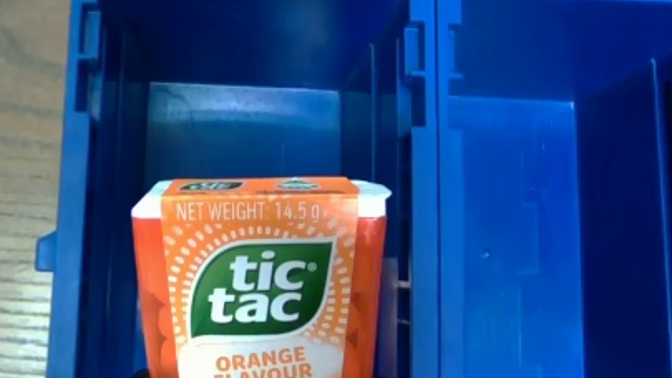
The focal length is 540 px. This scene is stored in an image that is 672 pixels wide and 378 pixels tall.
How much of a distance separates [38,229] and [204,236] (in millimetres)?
164

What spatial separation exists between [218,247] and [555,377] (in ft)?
0.65

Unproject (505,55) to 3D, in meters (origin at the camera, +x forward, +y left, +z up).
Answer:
(0.202, -0.058, 0.047)

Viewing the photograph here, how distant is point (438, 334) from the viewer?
0.14 m

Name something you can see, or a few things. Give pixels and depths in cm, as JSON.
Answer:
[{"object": "orange candy box", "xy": [261, 330], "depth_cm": 7.8}, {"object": "blue three-compartment tray", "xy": [228, 24], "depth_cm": 17.2}]

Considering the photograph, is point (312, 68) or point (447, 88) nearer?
point (447, 88)

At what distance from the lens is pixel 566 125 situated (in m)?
0.25

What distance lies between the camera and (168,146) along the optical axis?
211 millimetres

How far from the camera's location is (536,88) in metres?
0.23

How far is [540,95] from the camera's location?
241 millimetres

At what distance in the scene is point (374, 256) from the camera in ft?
0.27

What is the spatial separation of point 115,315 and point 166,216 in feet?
0.35

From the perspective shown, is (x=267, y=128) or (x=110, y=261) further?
(x=267, y=128)

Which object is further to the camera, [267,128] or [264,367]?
[267,128]

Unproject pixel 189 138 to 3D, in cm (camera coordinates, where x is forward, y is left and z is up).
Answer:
(21.4, 6.0, 2.1)

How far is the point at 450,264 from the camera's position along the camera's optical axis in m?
0.15

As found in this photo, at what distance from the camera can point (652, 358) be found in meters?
0.20

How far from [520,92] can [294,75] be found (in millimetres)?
94
